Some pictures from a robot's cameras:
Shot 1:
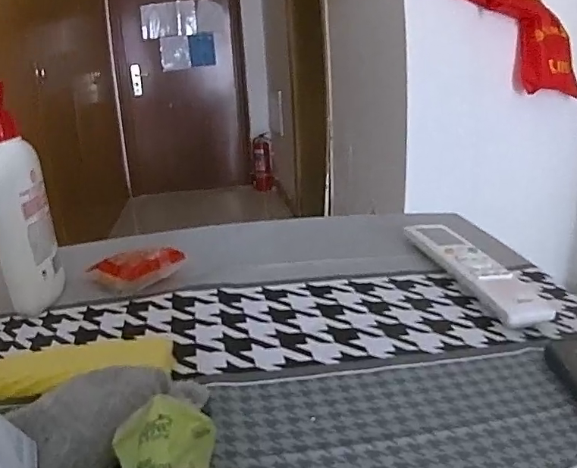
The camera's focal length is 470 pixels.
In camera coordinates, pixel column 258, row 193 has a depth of 3.7 m.
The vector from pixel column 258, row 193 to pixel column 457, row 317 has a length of 3.4 m.
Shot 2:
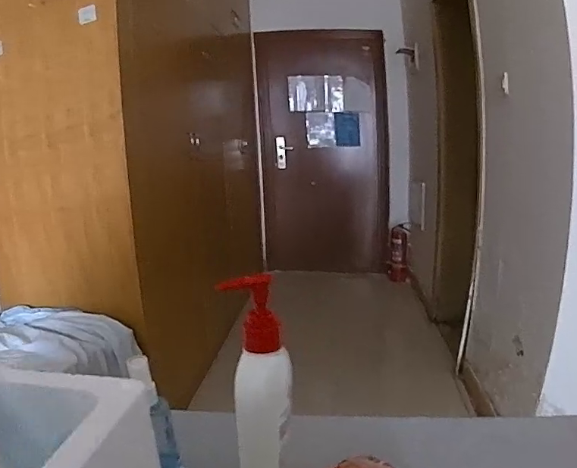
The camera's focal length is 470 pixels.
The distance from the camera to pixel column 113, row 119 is 1.3 m.
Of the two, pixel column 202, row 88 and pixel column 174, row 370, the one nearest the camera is pixel column 174, row 370.
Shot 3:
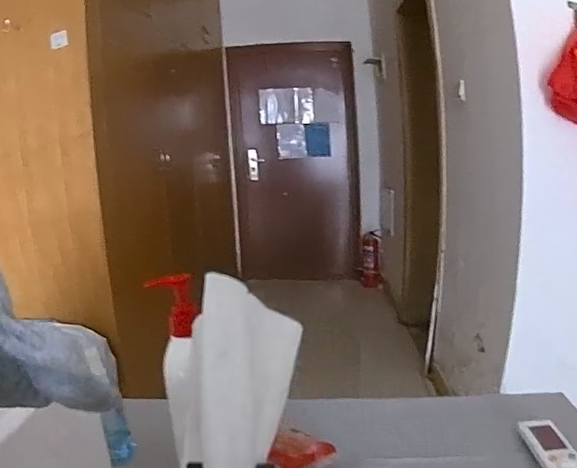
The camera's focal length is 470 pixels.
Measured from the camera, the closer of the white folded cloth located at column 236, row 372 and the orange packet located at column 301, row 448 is the white folded cloth.
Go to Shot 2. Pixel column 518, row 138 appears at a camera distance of 1.5 m.
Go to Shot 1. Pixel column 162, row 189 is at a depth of 3.8 m.
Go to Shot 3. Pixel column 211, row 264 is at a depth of 3.0 m.
